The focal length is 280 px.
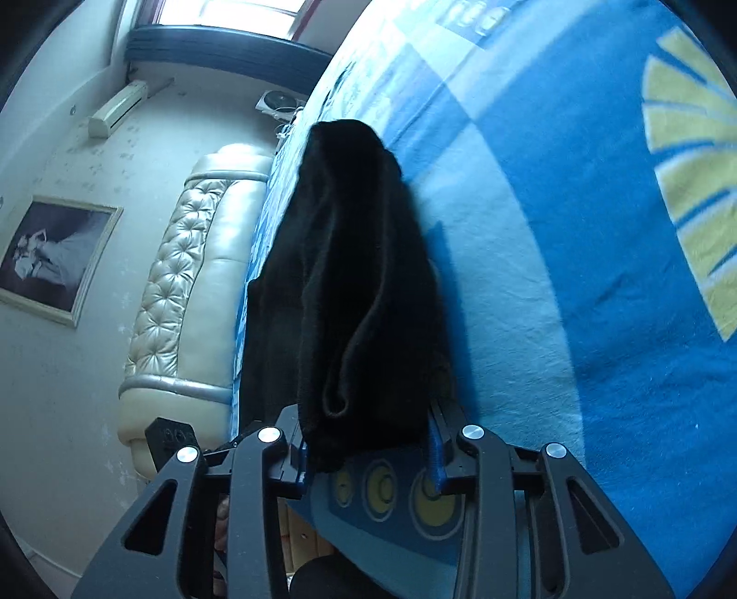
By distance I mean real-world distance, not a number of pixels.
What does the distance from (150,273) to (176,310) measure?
0.318m

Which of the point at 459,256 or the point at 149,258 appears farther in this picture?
the point at 149,258

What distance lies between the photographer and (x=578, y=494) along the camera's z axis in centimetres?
4.6

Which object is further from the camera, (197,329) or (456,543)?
(197,329)

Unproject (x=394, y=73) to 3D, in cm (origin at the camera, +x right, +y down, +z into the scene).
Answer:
(2.4, -26.0, 23.2)

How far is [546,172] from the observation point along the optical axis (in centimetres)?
8.2

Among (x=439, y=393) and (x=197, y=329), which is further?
(x=197, y=329)

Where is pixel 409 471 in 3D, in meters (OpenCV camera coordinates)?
(0.018, 0.079, 0.121)

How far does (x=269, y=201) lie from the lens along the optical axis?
120.9cm

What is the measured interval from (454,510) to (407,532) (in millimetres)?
38

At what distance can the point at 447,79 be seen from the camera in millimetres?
145

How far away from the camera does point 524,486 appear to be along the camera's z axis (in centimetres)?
6.0

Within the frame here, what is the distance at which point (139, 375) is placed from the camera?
0.879 metres

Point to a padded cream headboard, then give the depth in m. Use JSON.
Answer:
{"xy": [194, 286], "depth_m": 1.134}

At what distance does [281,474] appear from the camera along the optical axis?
0.068 m

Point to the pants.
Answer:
(364, 286)

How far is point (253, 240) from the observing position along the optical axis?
4.334 ft

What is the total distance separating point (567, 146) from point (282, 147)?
1.810 metres

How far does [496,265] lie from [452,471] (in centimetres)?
7.5
